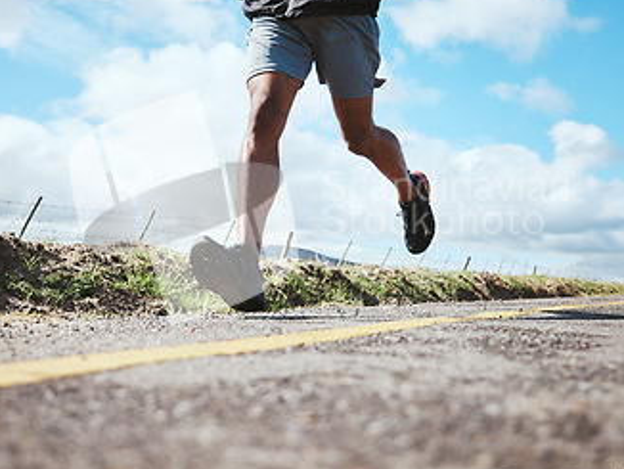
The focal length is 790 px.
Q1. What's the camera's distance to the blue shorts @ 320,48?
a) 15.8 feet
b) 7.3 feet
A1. b

